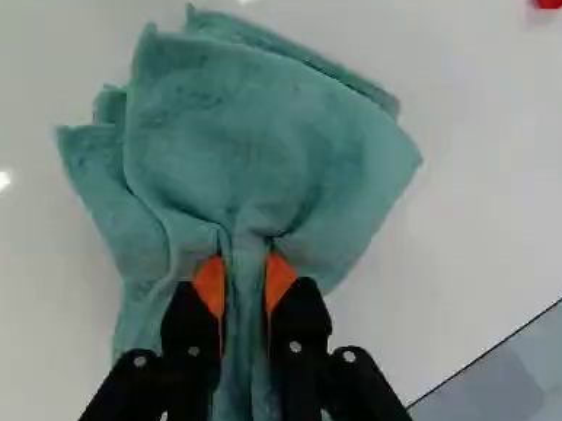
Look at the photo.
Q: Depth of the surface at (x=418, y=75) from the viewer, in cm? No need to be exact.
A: 21cm.
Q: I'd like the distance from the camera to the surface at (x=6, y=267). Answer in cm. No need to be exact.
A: 20cm.
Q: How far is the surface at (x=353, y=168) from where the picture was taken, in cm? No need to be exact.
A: 17cm.
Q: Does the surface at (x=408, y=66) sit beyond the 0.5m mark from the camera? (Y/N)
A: N.
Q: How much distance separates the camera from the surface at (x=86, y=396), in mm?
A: 211mm.
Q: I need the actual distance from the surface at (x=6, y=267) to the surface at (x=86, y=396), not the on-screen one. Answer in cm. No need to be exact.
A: 10cm.
